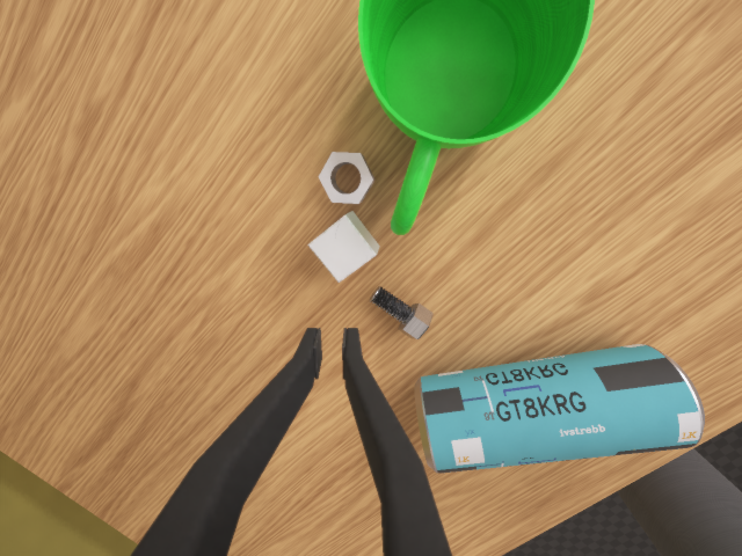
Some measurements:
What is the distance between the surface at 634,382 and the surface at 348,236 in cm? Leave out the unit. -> 15.9
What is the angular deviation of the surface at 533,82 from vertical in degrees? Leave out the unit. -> 6
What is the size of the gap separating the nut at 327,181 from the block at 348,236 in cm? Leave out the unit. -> 0.5
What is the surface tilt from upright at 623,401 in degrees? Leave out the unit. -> 53
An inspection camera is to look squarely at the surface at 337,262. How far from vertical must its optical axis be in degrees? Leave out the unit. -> 0
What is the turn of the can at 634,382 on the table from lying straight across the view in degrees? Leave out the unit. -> 14
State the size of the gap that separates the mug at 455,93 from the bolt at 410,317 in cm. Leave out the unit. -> 4.1
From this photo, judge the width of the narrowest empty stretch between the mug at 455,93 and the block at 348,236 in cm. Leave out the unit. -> 1.6
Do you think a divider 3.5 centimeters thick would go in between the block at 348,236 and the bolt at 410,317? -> No.
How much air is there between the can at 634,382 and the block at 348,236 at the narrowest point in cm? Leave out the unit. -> 7.7
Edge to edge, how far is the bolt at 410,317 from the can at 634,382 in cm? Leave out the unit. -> 2.4
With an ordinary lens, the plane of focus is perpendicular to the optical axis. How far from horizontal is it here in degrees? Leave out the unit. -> 17
